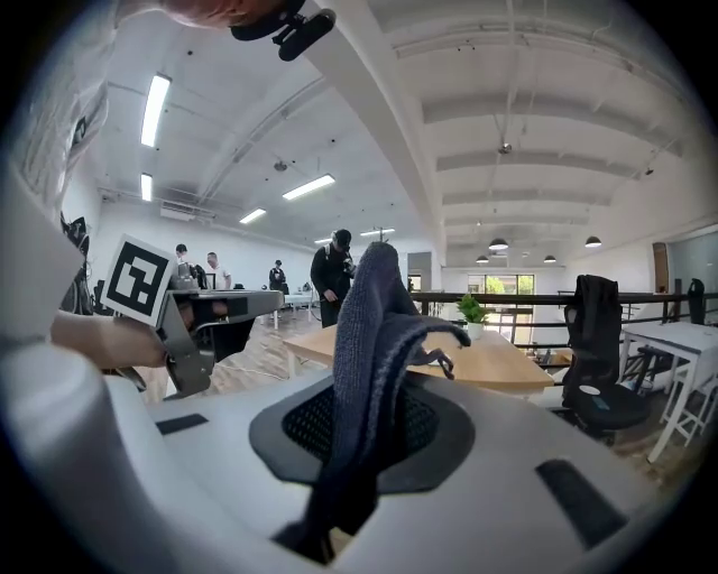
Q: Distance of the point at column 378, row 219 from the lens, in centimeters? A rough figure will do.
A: About 567cm.
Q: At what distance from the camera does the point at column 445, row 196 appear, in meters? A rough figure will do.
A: About 4.15m.
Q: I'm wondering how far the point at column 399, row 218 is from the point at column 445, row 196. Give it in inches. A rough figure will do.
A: About 69in.
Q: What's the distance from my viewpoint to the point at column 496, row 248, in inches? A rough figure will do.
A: About 145in.
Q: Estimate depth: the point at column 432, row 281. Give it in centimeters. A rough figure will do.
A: About 553cm.
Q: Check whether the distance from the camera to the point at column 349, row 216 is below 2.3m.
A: No.
